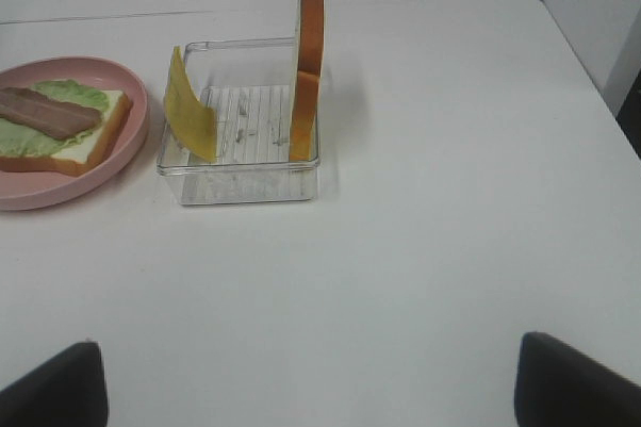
Prompt: Relative to the hand, does the bread slice @ 78,159 fall on the left or right?
Response: left

Prompt: Please estimate how far the bread slice @ 78,159 lies ahead of the gripper tips along its pointing axis.
Response: about 37.3 centimetres

